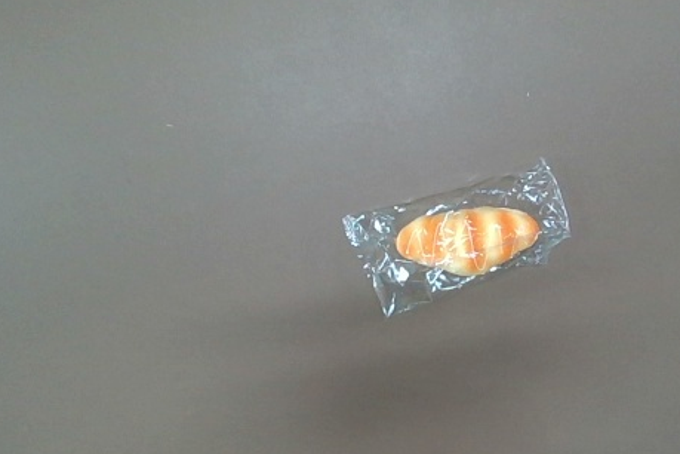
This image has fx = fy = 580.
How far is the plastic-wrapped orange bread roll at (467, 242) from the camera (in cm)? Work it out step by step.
Actual size: about 13.6 cm
Edge pixels: (398, 252), (539, 232)
Size in the image = sqrt((539 - 398)^2 + (252 - 232)^2) = 142 px
Distance = focal length * actual size / size in the image = 580 * 13.6 / 142 = 55.5 cm
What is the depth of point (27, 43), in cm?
51.6
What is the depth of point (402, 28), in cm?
52.3
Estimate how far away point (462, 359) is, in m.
0.587
